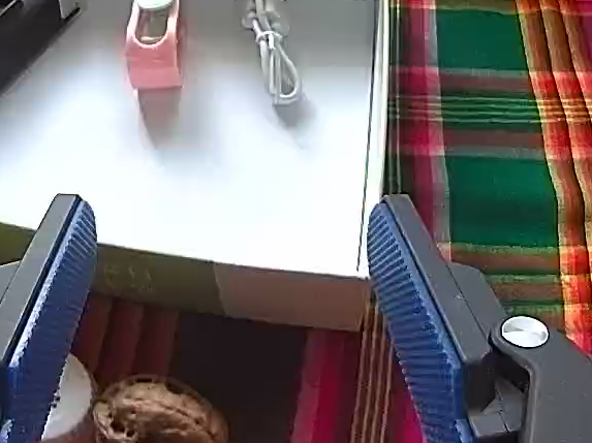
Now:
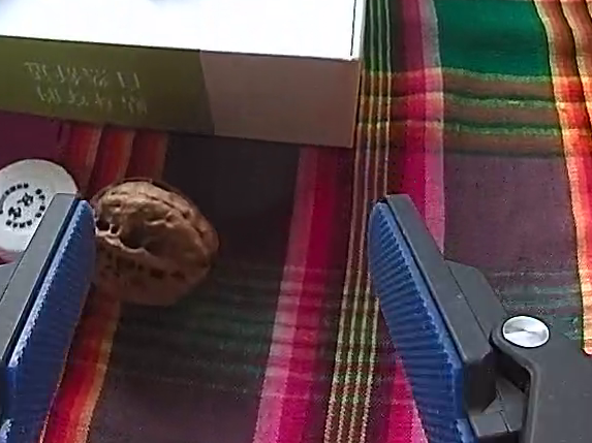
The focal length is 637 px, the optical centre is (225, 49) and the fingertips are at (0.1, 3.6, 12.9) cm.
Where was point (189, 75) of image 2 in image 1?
[202, 278]
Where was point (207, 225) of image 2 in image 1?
[218, 421]
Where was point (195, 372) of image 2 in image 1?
out of view
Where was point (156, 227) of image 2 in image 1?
[170, 435]
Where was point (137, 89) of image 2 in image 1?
[148, 280]
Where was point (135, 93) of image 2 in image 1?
[146, 283]
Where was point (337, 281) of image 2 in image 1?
out of view
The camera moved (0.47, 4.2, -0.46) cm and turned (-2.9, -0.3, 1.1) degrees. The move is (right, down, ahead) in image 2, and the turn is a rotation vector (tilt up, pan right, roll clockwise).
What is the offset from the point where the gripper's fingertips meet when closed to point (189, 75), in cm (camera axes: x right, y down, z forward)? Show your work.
Match in image 1: (202, 278)
Lens distortion: small
With the camera's turn undone = (202, 278) rotated by (2.9, 0.3, -1.1) degrees = (210, 243)
Disparity in y = 243 - 75 = 168 px
Pixels from centre = 243 - 49 = 194 px
Depth = (focal length × move down - pixels from centre × move ahead) / disparity = (637 × 4.2 - 194 × (-0.46)) / 168 = (2675.4 - (-89.24)) / 168 = 2764.64 / 168 = 16.5 cm
Right of the camera = (x - centre x) × depth / focal length = (189 - 225) × 16.5 / 637 = -0.9 cm
Down from the camera = (y - centre y) × depth / focal length = (75 - 49) × 16.5 / 637 = 0.7 cm
Offset = (right, down, depth) - fingertips = (-0.9, 0.7, 16.5) - (0.1, 3.6, 12.9) = (-1.0, -2.9, 3.6) cm
Between the fingers? no
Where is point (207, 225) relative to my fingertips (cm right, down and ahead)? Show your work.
Match in image 1: (218, 421)
Lens distortion: too large to triangulate
Depth by eye ≈ 14.2 cm
Right of the camera = (x - centre x) × depth / focal length = (207 - 225) × 14.2 / 637 = -0.4 cm
Down from the camera = (y - centre y) × depth / focal length = (225 - 49) × 14.2 / 637 = 3.9 cm
Offset = (right, down, depth) - fingertips = (-0.4, 3.9, 14.2) - (0.1, 3.6, 12.9) = (-0.5, 0.3, 1.3) cm
Between the fingers? maybe
